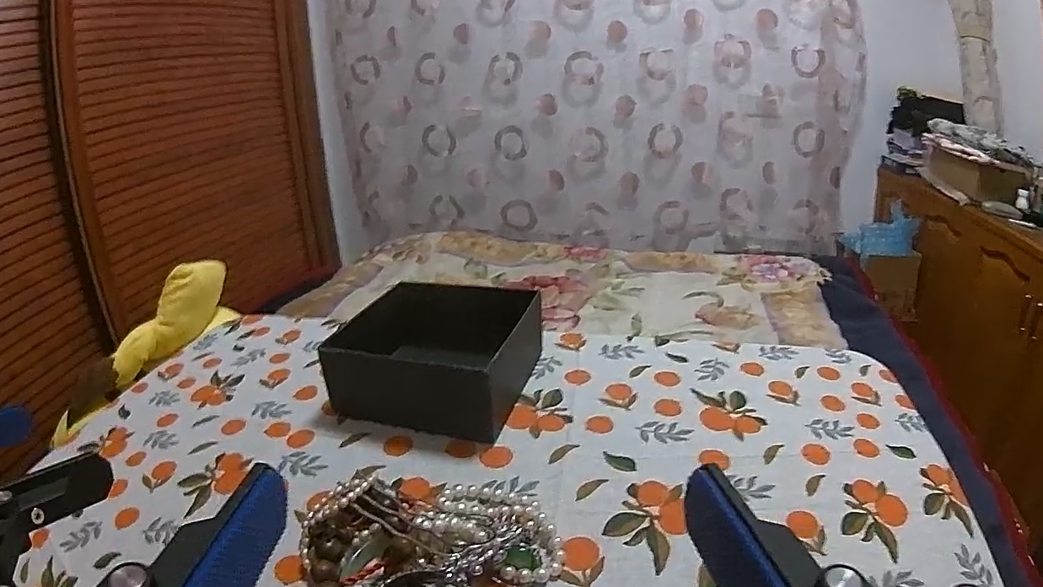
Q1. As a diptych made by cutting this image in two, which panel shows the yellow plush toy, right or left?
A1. left

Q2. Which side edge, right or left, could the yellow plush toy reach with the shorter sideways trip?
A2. left

